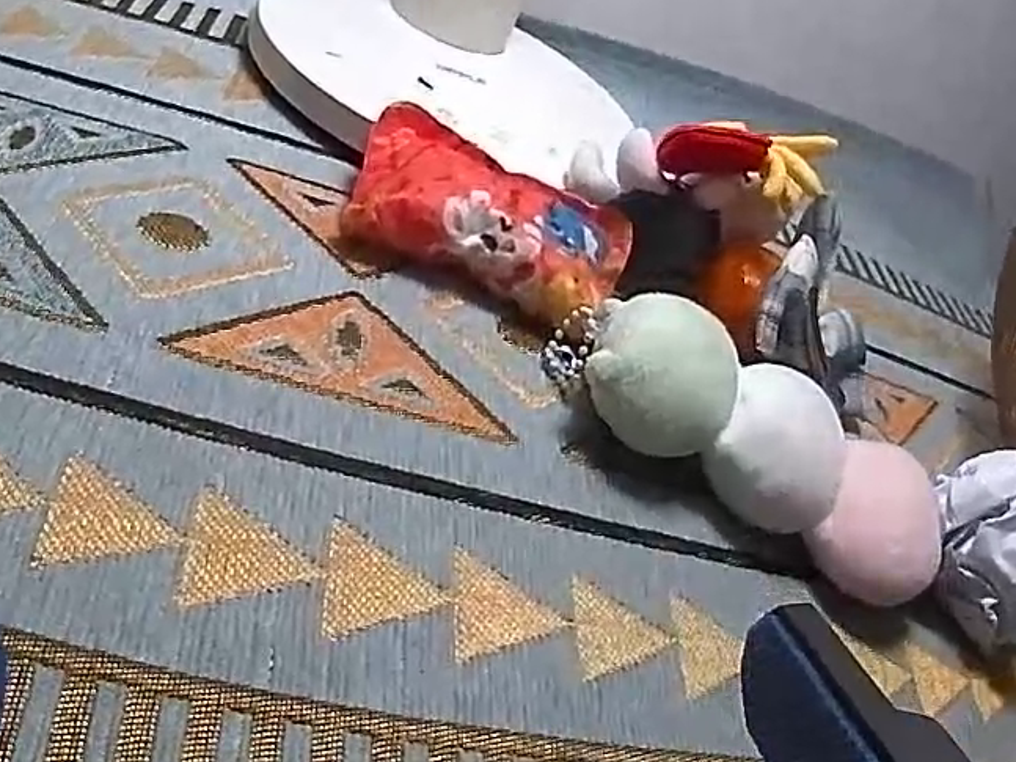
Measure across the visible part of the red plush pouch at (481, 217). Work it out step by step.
True size ≈ 8.2 cm
Opposite edges: (363, 162), (616, 281)
Apparent size = √((616 - 363)² + (281 - 162)²) = 280 px
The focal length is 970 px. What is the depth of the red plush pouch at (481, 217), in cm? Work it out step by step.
Distance from the camera = focal length · true size / apparent size = 970 · 8.2 / 280 = 28.4 cm
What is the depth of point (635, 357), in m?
0.23
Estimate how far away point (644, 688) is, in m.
0.18
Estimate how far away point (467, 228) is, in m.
0.26
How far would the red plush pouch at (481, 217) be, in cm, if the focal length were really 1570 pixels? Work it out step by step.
Distance from the camera = focal length · true size / apparent size = 1570 · 8.2 / 280 = 46.0 cm
